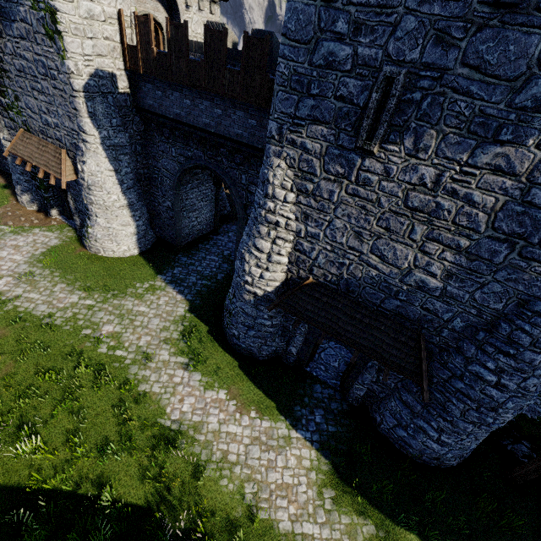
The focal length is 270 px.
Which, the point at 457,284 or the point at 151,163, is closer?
the point at 457,284

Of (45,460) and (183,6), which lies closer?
(45,460)

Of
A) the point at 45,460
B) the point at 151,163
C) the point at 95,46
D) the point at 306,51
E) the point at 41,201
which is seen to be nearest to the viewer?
the point at 306,51

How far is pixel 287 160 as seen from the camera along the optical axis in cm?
874

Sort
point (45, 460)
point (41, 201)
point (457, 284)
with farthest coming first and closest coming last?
point (41, 201), point (45, 460), point (457, 284)

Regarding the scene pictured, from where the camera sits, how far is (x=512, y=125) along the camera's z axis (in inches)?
229

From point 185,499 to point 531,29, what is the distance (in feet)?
48.3

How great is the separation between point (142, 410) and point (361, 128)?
1242 centimetres

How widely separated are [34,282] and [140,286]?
5.41m

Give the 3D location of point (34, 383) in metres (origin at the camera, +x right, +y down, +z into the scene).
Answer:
(-9.42, 4.50, 10.78)

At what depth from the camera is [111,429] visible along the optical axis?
32.7 ft

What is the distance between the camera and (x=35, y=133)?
52.3ft

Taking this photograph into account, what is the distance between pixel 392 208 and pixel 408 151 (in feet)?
4.99

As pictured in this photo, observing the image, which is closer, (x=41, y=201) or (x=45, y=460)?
(x=45, y=460)

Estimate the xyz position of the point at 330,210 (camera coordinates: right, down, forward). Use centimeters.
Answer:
(194, -197, 881)

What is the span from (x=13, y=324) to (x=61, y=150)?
9.51m

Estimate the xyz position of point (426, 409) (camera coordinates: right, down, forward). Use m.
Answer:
(5.74, 5.12, 9.96)

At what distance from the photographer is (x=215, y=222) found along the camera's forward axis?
71.5 ft

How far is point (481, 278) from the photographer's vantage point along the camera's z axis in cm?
750

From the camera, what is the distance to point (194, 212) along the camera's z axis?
19.2m

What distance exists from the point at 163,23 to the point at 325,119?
46.0 ft

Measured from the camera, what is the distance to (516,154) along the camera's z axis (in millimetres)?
5992

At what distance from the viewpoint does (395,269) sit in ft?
28.3
